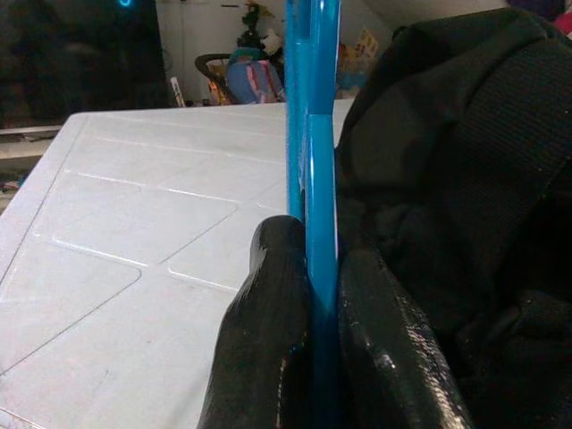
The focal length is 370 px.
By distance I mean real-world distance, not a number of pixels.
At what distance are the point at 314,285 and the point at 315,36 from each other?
0.052 m

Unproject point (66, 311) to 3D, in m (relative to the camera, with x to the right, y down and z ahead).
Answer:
(-0.133, 0.058, 0.215)

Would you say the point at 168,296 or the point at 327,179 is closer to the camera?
the point at 327,179

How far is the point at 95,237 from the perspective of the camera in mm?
287

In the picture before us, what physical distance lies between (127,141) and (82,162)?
0.086 m

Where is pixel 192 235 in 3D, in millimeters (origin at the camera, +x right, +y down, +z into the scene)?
(-79, 17, 294)

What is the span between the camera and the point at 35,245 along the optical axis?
27.5cm

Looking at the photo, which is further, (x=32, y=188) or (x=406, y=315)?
(x=32, y=188)

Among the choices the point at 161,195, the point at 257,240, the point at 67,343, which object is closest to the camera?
the point at 257,240

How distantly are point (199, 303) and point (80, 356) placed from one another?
67 mm

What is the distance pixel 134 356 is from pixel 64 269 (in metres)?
0.104

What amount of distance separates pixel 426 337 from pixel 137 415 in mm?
149

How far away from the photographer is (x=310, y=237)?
73 mm

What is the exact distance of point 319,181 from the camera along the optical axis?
0.248 feet

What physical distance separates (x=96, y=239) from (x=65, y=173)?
167 millimetres

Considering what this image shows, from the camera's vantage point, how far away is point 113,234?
29.2 centimetres

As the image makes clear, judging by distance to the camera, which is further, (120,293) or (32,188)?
(32,188)

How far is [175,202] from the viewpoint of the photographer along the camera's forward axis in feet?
1.134

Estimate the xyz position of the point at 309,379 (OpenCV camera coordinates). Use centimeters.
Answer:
(0.3, 2.7, 6.0)

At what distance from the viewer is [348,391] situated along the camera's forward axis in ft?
0.225

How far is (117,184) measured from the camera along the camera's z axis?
1.252 ft

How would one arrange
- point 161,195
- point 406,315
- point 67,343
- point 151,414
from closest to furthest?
point 406,315, point 151,414, point 67,343, point 161,195

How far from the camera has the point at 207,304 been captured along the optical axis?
0.736 ft
